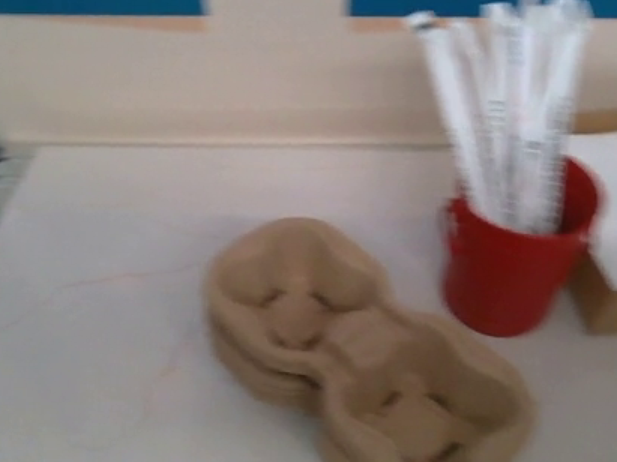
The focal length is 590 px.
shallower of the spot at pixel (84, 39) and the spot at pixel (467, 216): the spot at pixel (467, 216)
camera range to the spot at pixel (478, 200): 41 centimeters
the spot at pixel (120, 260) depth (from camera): 52 centimeters
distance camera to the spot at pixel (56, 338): 46 centimeters
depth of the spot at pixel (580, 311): 46 centimeters
